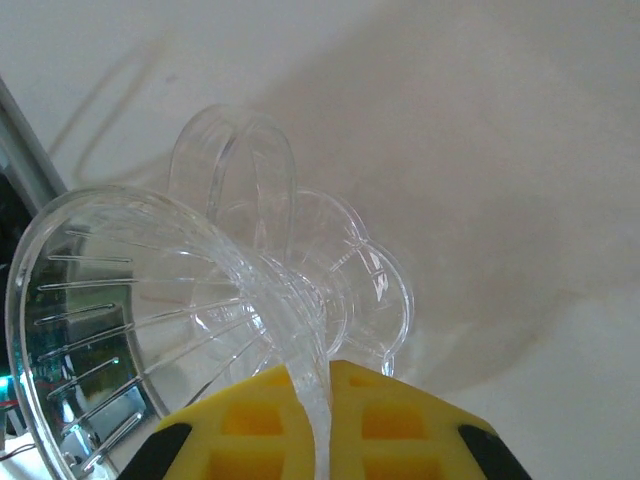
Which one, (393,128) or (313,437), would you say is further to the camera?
(393,128)

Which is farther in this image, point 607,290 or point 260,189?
point 260,189

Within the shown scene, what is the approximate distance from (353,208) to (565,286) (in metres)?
0.078

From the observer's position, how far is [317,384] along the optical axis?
77mm

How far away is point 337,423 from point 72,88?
250mm

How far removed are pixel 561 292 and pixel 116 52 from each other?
0.239 m

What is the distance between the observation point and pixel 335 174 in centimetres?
16.0

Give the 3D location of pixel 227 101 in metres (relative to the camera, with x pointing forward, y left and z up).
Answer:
(0.182, 0.042, 0.064)

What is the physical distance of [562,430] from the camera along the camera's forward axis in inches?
5.07

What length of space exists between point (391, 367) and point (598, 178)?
3.77 inches

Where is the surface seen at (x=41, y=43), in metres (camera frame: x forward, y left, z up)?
(0.239, 0.170, 0.121)

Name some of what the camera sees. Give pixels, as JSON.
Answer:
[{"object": "clear dripper", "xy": [199, 291]}]

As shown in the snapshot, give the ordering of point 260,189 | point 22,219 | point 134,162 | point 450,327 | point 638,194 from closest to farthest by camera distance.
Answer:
1. point 638,194
2. point 450,327
3. point 260,189
4. point 134,162
5. point 22,219

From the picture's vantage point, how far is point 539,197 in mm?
130

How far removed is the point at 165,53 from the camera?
19.7 centimetres

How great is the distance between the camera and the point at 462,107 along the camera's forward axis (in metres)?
0.139

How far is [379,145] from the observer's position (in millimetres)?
152

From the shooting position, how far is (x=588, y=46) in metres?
0.123
